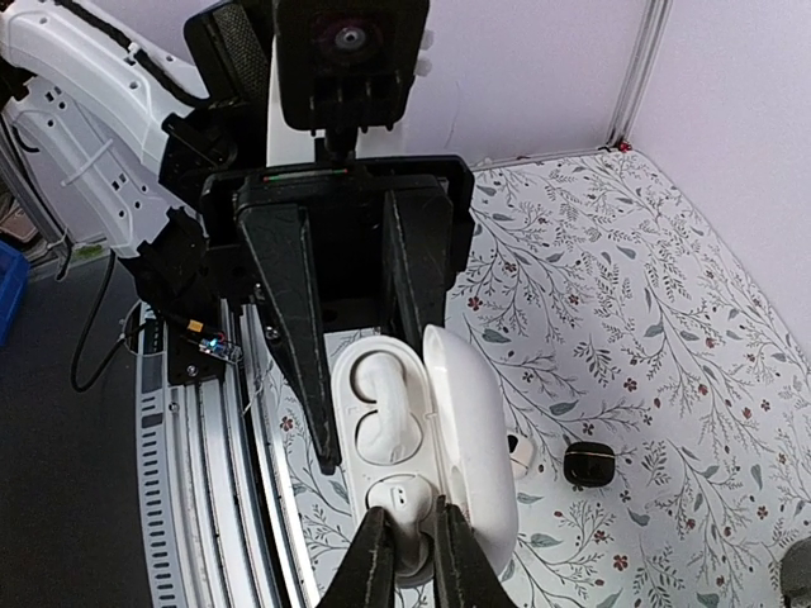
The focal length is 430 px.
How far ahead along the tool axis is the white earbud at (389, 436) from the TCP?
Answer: 1.0 centimetres
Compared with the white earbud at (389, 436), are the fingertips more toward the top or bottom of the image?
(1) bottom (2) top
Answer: (1) bottom
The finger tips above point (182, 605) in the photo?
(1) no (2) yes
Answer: (2) yes
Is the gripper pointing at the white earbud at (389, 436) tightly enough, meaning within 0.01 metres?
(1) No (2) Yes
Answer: (1) No
